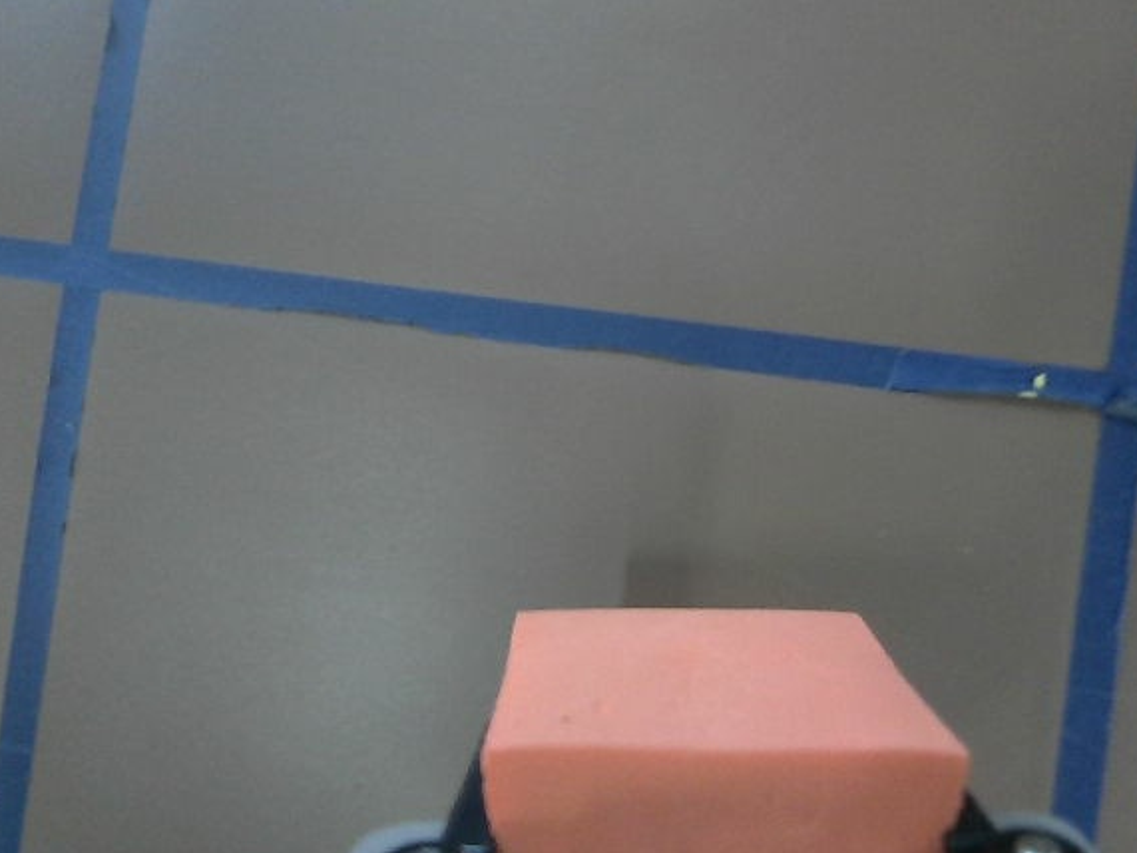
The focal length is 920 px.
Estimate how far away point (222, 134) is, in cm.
22.3
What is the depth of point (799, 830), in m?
0.120
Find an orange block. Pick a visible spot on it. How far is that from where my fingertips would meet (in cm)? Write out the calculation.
Where the fingertips would meet: at (695, 763), depth ≈ 16.0 cm
Orange block: at (683, 756), depth ≈ 12.0 cm
Forward = object depth − fingertip depth = 12.0 − 16.0 = -4.0 cm
Right of the fingertips ≈ -0.5 cm
Down from the fingertips ≈ -1.6 cm
Total distance = √(forward² + right² + down²) = √((-4.0)² + (-0.5)² + (-1.6)²) = 4.3 cm
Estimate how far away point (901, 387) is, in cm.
20.4
